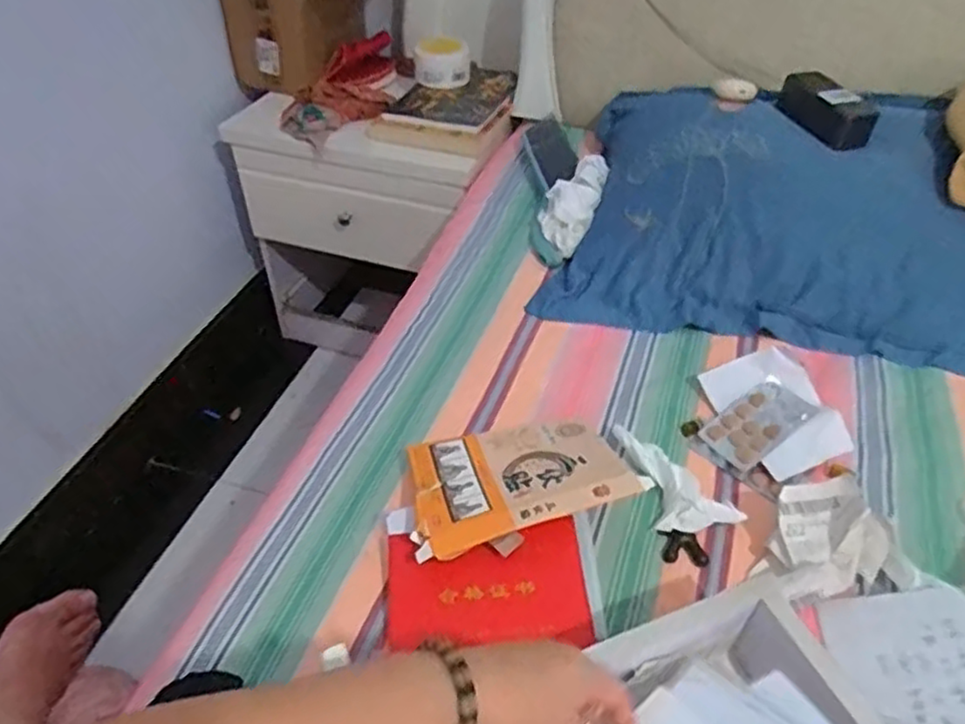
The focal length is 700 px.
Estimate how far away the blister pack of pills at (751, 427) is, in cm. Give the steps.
Endpoints: (716, 456), (792, 392)
Physical size ~ 9.9 cm
Apparent size = sqrt((792 - 716)**2 + (456 - 392)**2) = 99 px
Distance = focal length * physical size / apparent size = 700 * 9.9 / 99 = 70.0 cm
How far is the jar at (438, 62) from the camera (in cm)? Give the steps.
Endpoints: (414, 62), (470, 62)
Physical size ~ 9.8 cm
Apparent size = 470 - 414 = 56 px
Distance = focal length * physical size / apparent size = 700 * 9.8 / 56 = 122.5 cm
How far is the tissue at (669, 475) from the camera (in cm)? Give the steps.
Endpoints: (615, 425), (739, 523)
Physical size ~ 14.8 cm
Apparent size = sqrt((739 - 615)**2 + (523 - 425)**2) = 158 px
Distance = focal length * physical size / apparent size = 700 * 14.8 / 158 = 65.6 cm
